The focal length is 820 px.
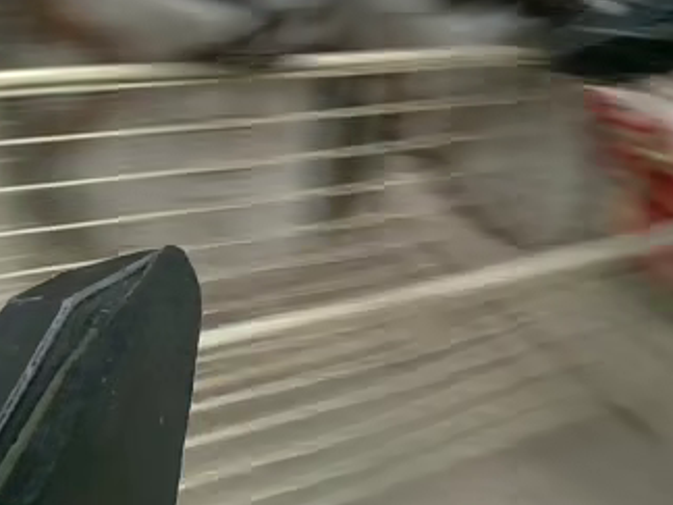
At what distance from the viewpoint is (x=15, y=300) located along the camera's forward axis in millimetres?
75

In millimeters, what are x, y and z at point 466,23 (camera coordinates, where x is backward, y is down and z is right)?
(-242, -68, 39)

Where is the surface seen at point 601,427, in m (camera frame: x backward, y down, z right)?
(-0.315, 0.067, 0.102)

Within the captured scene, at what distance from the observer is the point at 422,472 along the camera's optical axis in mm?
284

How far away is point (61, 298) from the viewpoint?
0.247ft

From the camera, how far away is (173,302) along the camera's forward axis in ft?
0.293

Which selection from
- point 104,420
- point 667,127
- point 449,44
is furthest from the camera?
point 667,127

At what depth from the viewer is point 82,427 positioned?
66 mm

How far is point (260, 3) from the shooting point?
0.624 ft

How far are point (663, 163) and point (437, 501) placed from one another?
9.49 inches

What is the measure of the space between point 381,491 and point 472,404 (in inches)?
2.40

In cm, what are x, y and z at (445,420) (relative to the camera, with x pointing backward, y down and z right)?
(-30.7, 6.2, 4.1)

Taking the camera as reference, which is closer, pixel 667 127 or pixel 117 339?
pixel 117 339

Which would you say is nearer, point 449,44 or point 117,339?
point 117,339

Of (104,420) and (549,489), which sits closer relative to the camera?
(104,420)

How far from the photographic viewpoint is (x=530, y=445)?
302 mm

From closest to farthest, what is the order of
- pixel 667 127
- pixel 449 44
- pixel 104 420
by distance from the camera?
pixel 104 420 < pixel 449 44 < pixel 667 127

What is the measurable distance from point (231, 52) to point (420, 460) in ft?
0.524

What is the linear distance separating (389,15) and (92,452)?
18.2cm

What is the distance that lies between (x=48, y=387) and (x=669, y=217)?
0.393 m

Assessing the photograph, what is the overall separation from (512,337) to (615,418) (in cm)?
5.8

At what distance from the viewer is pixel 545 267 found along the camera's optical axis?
23.0 cm

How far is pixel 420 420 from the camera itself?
0.999 feet
